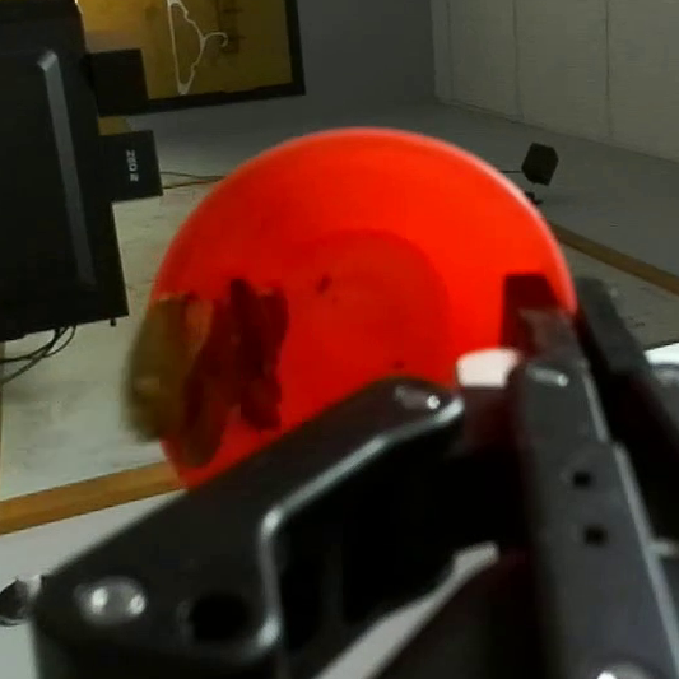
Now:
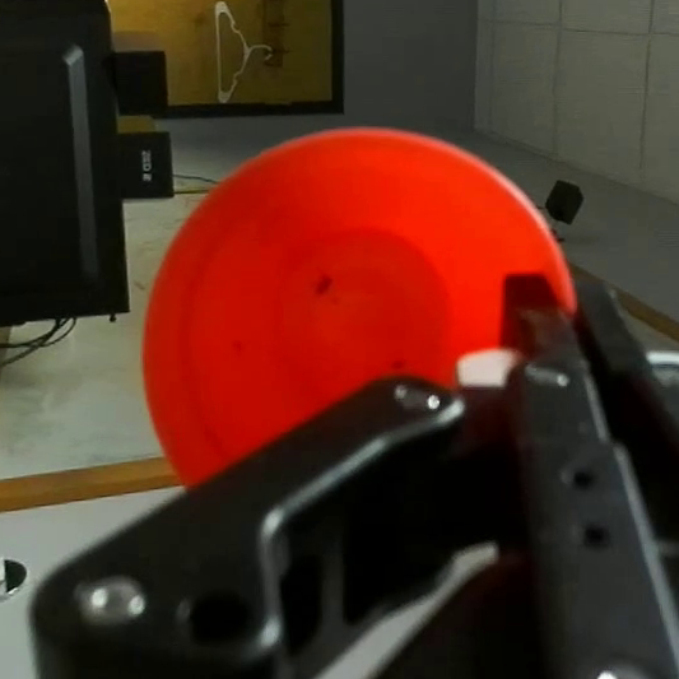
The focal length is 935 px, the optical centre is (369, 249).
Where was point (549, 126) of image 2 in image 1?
[513, 90]
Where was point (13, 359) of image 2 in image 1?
[15, 374]
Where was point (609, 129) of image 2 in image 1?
[574, 88]
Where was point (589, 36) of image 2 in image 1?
out of view
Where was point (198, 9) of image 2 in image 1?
[148, 1]
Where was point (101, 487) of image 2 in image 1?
[122, 493]
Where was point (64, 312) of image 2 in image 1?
[62, 321]
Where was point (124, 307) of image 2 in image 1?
[123, 311]
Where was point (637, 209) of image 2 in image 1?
[609, 165]
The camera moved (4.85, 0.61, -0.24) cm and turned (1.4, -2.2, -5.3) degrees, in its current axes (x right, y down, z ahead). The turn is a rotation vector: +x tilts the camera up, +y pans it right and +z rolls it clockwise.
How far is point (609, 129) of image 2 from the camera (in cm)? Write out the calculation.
Match in image 1: (574, 88)
Lens distortion: small
Without the rotation = (574, 88) rotated by (-1.4, 2.2, 5.3) degrees = (624, 131)
Disparity in x = 624 − 609 = 15 px
Pixels from centre = 624 − 369 = 255 px
Depth = (focal length × move right − pixels from centre × move ahead) / disparity = (935 × 4.85 − 255 × (-0.24)) / 15 = (4534.75 − (-61.2)) / 15 = 4595.95 / 15 = 306.4 cm
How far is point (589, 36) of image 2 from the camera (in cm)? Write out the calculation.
Match in image 1: out of view, so can't triangulate
Depth by eye ≈ 306.6 cm
